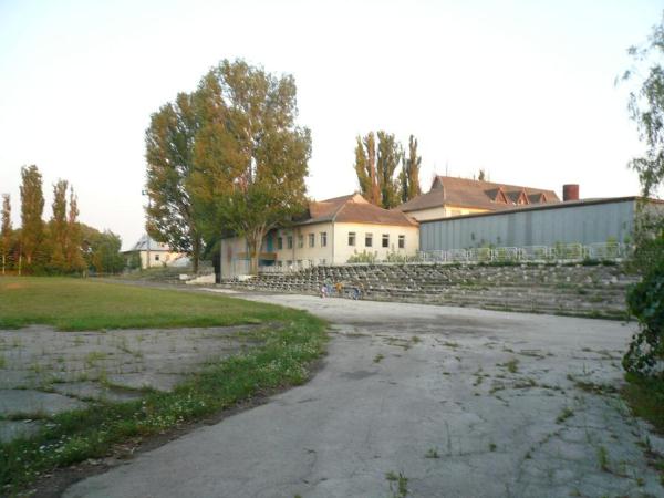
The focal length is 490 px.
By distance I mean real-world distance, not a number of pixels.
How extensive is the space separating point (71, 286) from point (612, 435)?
1123 inches

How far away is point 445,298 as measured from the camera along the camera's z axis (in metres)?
25.2

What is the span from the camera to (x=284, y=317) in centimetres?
1507

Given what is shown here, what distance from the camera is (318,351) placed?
9.23 m

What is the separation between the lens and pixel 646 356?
600cm

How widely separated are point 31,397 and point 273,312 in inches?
438

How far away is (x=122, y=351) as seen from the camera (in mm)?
8312

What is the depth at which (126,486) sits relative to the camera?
348 centimetres

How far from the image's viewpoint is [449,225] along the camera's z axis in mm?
39781

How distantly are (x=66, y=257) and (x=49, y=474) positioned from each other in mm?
54493

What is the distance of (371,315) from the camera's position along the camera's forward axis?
679 inches

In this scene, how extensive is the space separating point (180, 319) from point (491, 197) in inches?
1903

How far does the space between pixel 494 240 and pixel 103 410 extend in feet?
110

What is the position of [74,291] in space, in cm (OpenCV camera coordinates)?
(-1178, 195, 2225)

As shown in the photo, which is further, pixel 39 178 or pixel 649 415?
pixel 39 178

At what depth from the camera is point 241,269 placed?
176 feet

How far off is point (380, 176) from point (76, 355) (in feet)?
186

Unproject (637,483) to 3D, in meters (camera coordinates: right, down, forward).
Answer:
(2.23, 1.71, 3.55)

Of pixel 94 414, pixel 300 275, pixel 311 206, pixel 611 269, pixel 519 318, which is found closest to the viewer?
pixel 94 414

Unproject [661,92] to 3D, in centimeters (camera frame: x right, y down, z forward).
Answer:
(875, -416, 1291)

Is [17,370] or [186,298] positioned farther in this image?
[186,298]

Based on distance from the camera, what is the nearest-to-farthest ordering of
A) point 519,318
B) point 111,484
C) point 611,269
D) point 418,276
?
point 111,484 → point 519,318 → point 611,269 → point 418,276

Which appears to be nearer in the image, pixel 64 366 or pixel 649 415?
pixel 649 415
